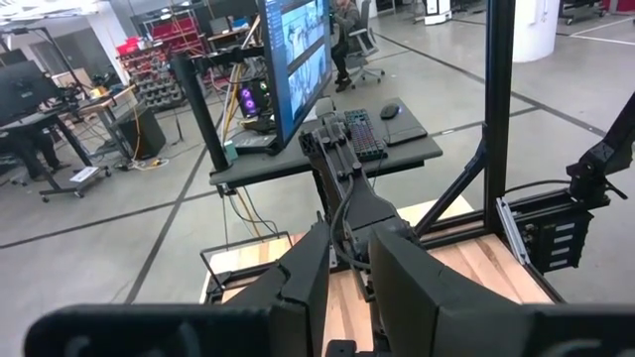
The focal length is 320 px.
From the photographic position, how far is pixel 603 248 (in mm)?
1747

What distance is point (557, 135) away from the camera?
8.894 feet

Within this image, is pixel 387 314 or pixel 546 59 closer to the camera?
pixel 387 314

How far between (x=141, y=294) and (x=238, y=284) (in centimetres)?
172.8

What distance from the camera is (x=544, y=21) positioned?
3.859 metres

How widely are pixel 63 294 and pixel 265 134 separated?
2.230m

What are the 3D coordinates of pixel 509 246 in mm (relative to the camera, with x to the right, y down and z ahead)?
(487, 164, 820)

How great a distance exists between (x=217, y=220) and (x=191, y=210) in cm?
40.4

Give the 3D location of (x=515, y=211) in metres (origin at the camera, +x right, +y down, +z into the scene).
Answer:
(0.517, 0.077, 0.844)

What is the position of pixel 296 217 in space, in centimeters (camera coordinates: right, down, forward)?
(-18.7, 27.4, 251.9)

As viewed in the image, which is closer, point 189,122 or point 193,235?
point 193,235

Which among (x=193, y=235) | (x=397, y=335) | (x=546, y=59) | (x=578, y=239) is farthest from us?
(x=546, y=59)

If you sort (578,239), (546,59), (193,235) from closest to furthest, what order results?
(578,239)
(193,235)
(546,59)

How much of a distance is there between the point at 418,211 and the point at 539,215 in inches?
12.42

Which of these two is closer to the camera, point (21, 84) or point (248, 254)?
point (248, 254)

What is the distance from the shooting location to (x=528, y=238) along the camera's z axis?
84.5 centimetres

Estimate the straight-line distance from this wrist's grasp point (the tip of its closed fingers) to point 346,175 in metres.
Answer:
0.348

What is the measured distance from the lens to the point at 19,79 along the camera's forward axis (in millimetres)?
3555

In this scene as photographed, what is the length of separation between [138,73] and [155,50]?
1.432 feet

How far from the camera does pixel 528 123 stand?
9.779 feet

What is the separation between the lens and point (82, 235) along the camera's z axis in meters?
3.075

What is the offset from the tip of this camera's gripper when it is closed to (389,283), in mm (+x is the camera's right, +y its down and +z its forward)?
(7, 6, -29)

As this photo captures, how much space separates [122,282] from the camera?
234.6 centimetres

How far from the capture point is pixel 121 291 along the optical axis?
2.275 metres

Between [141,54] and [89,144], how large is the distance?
1.533m

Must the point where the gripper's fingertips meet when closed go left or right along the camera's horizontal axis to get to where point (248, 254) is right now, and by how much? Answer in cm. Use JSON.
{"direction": "left", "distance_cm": 23.2}

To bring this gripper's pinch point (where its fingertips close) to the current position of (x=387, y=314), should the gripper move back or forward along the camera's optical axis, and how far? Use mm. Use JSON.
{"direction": "back", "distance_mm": 26}
